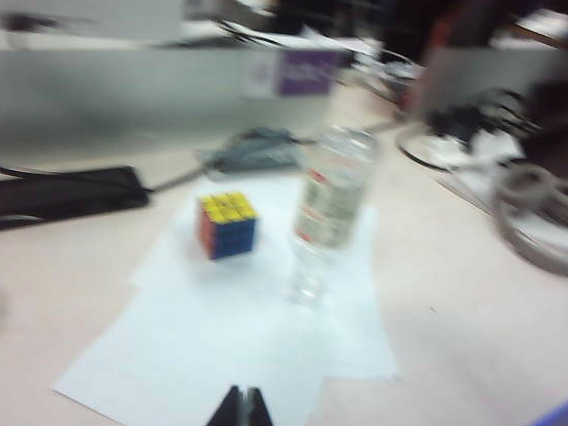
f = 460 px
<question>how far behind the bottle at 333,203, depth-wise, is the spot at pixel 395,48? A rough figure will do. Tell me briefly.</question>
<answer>Just about 660 millimetres.</answer>
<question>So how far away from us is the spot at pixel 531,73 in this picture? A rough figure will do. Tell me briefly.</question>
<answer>Roughly 1057 millimetres.</answer>
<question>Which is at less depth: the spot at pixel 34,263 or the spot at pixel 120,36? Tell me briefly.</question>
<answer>The spot at pixel 34,263 is closest.</answer>
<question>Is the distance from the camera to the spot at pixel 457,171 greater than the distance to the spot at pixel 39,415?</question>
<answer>Yes.</answer>
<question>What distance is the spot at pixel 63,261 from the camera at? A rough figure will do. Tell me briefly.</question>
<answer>About 519 millimetres from the camera.</answer>
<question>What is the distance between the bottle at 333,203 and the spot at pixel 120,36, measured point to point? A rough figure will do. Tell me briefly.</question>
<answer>Approximately 527 millimetres.</answer>
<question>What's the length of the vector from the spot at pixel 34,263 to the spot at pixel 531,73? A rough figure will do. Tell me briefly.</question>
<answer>Around 1067 millimetres.</answer>
